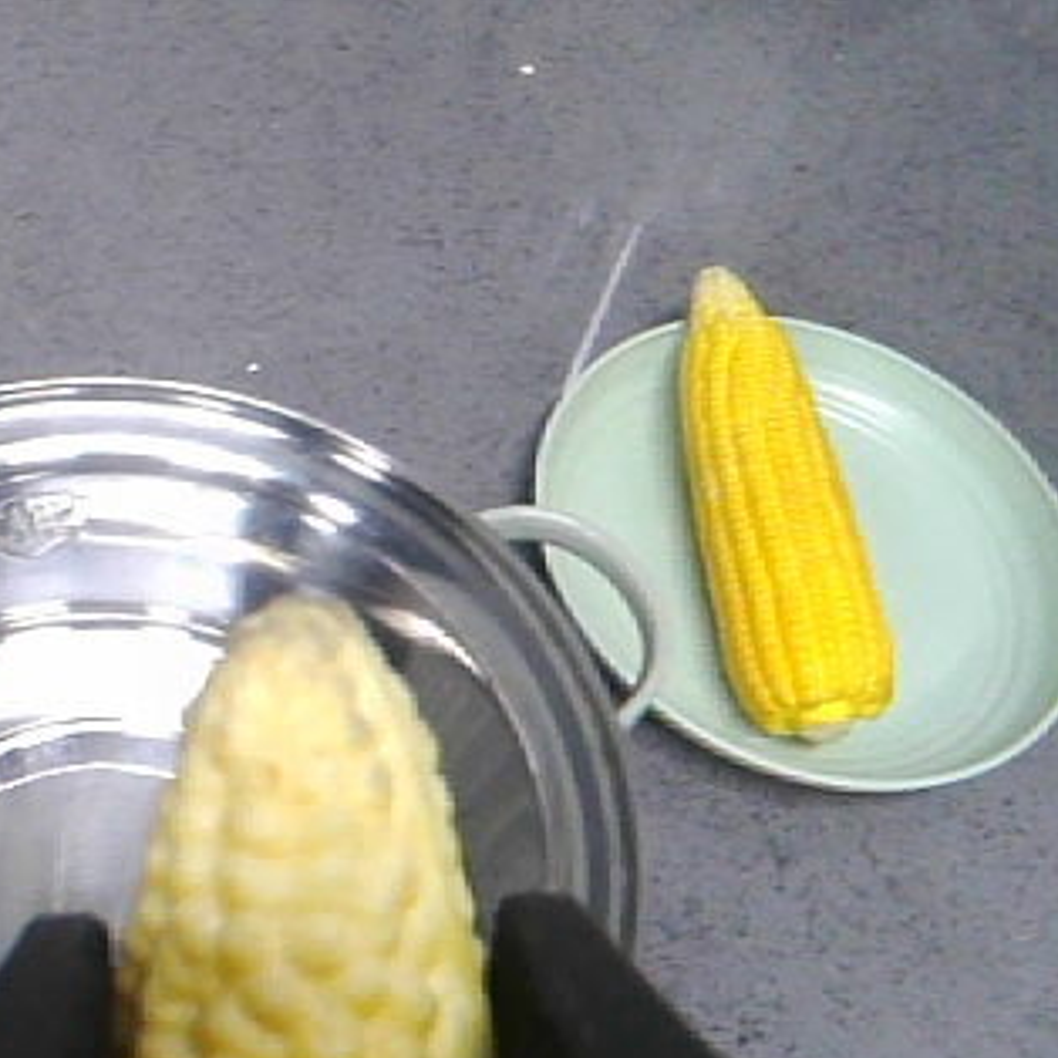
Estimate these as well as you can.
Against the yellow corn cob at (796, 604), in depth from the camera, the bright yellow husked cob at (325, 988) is closer.
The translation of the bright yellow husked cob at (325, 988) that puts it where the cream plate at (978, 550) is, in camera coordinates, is 24.8 cm to the right, 4.0 cm up and 51.1 cm forward.
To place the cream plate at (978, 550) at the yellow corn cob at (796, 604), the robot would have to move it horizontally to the left in the image.
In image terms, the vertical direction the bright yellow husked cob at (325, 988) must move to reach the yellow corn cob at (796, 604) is up.
